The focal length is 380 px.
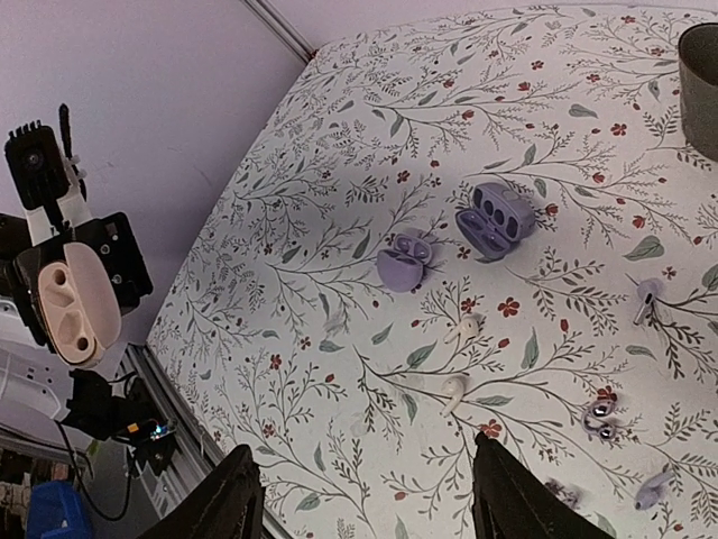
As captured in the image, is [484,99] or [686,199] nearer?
[686,199]

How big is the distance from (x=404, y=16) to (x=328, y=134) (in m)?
0.266

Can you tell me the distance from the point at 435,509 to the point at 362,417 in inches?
4.13

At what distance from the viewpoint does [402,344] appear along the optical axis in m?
0.331

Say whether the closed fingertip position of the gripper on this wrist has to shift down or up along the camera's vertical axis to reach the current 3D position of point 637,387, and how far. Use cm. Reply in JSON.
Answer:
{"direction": "down", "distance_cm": 3.0}

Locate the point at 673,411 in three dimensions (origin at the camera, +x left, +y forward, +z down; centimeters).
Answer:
(-20.8, 18.2, 9.6)

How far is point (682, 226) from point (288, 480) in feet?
1.362

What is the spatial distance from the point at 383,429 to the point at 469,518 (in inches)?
4.17

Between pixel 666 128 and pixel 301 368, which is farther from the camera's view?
pixel 301 368

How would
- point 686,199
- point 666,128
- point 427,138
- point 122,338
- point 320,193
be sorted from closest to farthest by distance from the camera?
point 686,199, point 666,128, point 427,138, point 320,193, point 122,338

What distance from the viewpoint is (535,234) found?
0.299 metres

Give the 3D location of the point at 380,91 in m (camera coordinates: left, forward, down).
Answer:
(-0.029, 0.517, -0.255)

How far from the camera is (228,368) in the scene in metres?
0.452

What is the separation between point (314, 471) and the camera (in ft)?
1.057

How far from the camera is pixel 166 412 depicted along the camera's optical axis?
1.628ft

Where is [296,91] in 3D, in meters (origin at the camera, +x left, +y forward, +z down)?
(0.125, 0.685, -0.341)

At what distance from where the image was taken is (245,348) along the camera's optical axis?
1.474ft

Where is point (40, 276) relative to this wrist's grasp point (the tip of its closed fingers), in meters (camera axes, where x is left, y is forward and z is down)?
(0.153, 0.044, -0.048)

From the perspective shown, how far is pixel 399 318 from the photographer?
0.343 m

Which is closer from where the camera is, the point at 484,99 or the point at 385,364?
the point at 385,364

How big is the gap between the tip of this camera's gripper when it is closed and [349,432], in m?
0.247

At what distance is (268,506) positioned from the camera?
330 mm

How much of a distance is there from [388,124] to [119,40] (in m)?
0.517

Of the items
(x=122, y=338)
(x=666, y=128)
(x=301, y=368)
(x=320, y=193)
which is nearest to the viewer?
(x=666, y=128)

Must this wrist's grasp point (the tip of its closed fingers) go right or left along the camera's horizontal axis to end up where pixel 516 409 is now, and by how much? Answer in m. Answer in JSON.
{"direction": "right", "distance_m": 0.112}

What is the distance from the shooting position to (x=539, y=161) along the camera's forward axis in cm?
32.4

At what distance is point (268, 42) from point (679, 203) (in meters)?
0.797
